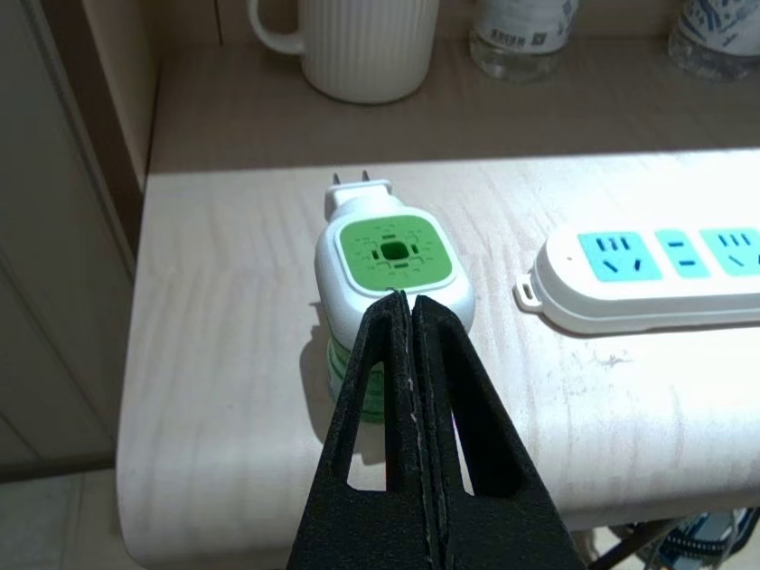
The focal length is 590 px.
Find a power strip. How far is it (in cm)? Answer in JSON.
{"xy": [615, 281], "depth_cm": 27.2}
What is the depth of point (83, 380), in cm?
81.7
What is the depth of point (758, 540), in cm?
96.5
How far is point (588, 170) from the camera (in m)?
0.37
